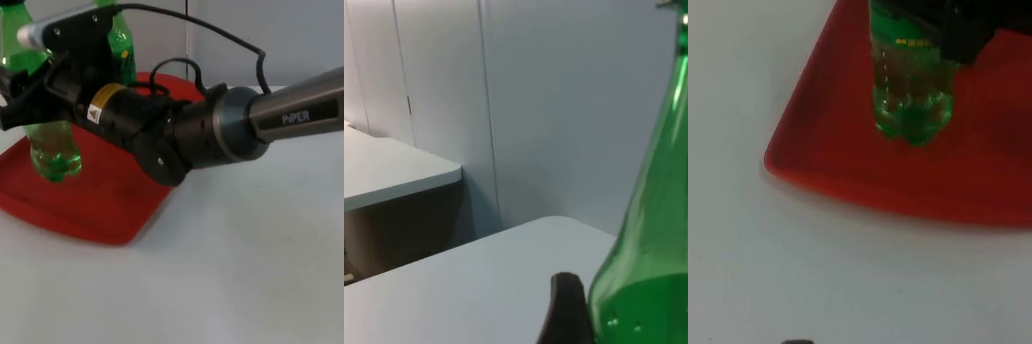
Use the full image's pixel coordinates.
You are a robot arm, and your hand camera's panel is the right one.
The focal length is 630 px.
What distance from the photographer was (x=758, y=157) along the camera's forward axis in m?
0.547

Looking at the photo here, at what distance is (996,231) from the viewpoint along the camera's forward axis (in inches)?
19.36

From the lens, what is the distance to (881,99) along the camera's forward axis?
0.489 metres

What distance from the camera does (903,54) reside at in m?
0.438

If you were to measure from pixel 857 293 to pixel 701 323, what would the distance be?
114 mm

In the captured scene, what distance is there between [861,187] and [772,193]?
0.075 m

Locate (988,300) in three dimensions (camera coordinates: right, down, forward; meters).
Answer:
(0.091, 0.092, 0.449)

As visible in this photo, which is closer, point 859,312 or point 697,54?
point 859,312

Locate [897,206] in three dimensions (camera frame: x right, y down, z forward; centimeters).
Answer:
(2.9, 2.7, 48.9)

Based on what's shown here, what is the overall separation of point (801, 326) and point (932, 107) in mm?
188

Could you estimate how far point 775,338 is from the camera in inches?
16.81

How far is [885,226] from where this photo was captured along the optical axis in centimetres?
49.4

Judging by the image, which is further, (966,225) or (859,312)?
(966,225)

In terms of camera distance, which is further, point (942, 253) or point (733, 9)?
point (733, 9)

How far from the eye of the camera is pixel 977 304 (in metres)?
0.447

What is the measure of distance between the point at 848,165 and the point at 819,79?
109 mm

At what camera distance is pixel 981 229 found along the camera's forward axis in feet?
1.618

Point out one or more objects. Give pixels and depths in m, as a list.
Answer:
- tray (988, 183): 0.521 m
